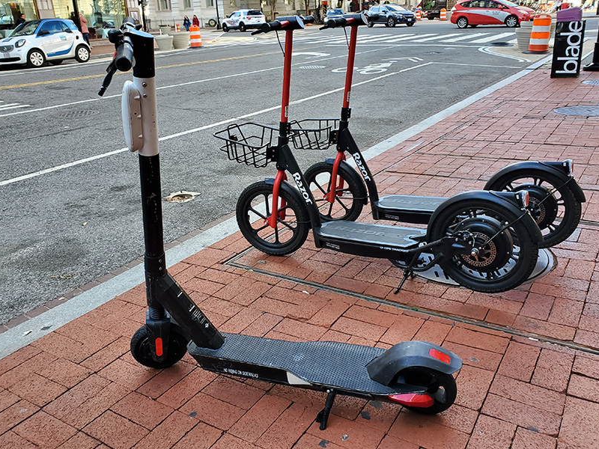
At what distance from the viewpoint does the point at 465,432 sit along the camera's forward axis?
7.94 ft

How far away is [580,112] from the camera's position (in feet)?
28.9

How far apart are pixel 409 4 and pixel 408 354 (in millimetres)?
74648

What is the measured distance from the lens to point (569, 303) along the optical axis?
3409mm

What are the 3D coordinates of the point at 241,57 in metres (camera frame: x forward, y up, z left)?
(21.12, 6.39, 2.22)

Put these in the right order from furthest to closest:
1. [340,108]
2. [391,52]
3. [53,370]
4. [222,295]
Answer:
[391,52] → [340,108] → [222,295] → [53,370]

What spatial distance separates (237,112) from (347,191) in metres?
5.94

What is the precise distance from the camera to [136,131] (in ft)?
7.65

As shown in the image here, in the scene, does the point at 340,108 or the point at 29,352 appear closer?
the point at 29,352

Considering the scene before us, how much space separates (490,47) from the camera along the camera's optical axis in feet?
68.2

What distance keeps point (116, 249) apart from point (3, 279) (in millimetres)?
864

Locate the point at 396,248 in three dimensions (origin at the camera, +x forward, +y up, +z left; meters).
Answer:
(3.63, -0.15, -0.64)

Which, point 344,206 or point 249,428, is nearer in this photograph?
point 249,428

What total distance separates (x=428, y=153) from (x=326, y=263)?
339 centimetres

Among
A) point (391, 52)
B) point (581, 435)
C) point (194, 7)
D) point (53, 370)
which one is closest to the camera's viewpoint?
point (581, 435)

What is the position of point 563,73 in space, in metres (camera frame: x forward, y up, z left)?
(12.44, 3.39, -5.92)

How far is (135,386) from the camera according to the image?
282cm

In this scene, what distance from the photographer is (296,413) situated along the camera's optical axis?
2596 millimetres

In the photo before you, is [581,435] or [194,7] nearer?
[581,435]

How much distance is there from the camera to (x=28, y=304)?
3.77 m

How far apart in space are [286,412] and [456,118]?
7.55m

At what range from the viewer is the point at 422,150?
283 inches

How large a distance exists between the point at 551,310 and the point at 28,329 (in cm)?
321
